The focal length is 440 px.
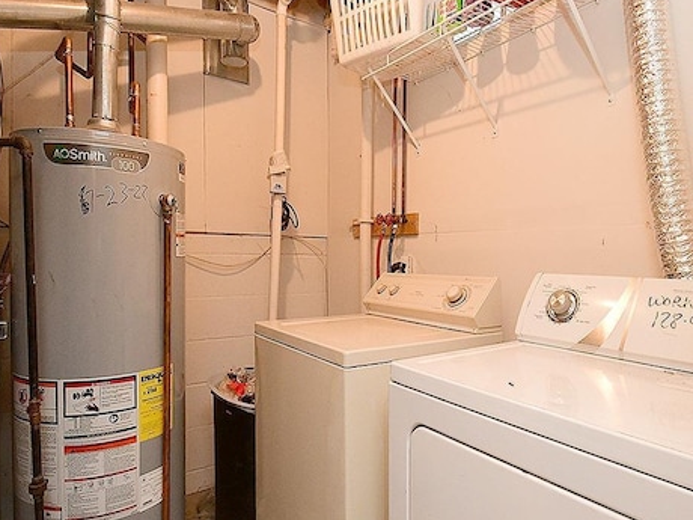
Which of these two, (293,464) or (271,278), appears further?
(271,278)

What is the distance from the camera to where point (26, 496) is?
1.31 meters

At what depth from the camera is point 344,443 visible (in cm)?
111

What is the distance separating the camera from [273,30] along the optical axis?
2.42 m

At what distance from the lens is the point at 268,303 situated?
93.1 inches

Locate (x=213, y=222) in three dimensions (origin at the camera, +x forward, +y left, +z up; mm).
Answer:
(2265, 682, 194)

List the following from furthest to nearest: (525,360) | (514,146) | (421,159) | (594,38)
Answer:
(421,159) → (514,146) → (594,38) → (525,360)

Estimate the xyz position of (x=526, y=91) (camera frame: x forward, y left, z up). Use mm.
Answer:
(1505, -625, 586)

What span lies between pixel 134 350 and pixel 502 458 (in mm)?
1115

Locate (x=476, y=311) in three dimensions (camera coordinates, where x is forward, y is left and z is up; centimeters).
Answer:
(140, -42, -16)

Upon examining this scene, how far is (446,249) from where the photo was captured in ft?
5.97

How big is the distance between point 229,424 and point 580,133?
5.44 ft

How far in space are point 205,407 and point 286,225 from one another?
1024mm

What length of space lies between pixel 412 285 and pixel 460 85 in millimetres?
833

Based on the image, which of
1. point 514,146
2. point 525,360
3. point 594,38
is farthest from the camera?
point 514,146

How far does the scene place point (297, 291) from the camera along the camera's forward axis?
252 cm

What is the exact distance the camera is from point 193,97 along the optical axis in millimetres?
2195

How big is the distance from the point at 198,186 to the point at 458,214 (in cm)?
129

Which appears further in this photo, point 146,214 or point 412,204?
point 412,204

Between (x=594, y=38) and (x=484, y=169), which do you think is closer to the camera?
(x=594, y=38)

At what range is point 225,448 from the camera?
182 centimetres

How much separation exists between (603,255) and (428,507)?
0.89 m

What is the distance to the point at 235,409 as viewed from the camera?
5.76 feet
